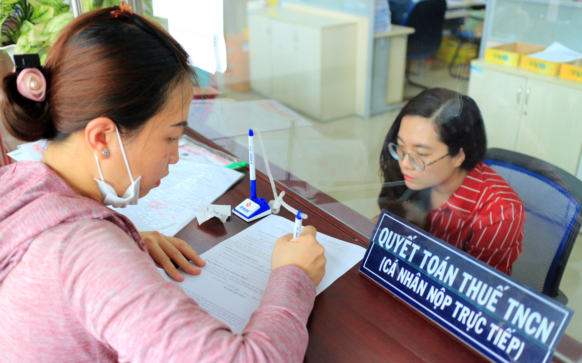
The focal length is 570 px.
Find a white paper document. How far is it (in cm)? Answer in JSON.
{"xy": [253, 270], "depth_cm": 76.7}
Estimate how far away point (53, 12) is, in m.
1.226
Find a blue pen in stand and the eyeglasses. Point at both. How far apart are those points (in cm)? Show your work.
Blue pen in stand: at (253, 202), depth ≈ 91.4 cm
Eyeglasses: at (411, 157), depth ≈ 114.4 cm
Gap in the image plane ≈ 31.1 cm
Depth gap = 114.4 − 91.4 = 23.0 cm
Straight-line distance = √(gap in the image plane² + depth gap²) = √(31.1² + 23.0²) = 38.7 cm
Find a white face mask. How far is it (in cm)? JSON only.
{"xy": [111, 190], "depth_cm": 69.5}
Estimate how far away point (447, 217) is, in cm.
104.8
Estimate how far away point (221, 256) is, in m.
0.802
